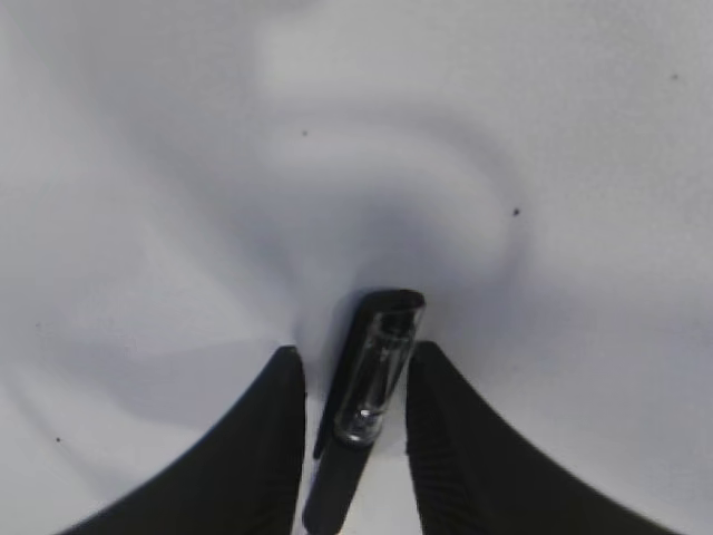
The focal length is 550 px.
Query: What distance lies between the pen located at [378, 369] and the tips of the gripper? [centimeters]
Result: 0.9
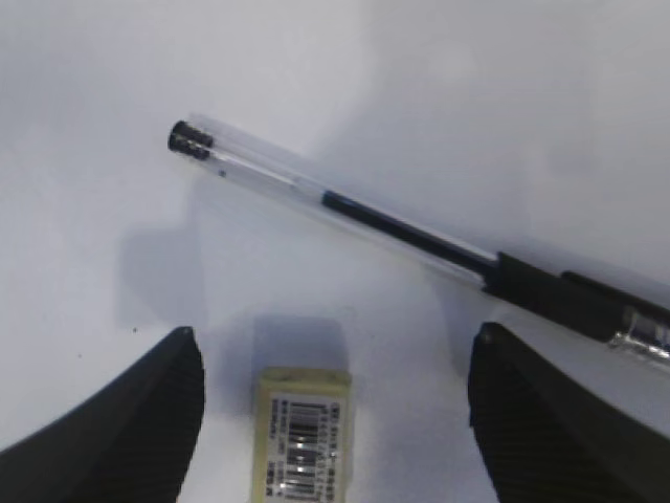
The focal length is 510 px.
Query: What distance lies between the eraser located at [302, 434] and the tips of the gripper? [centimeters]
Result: 2.2
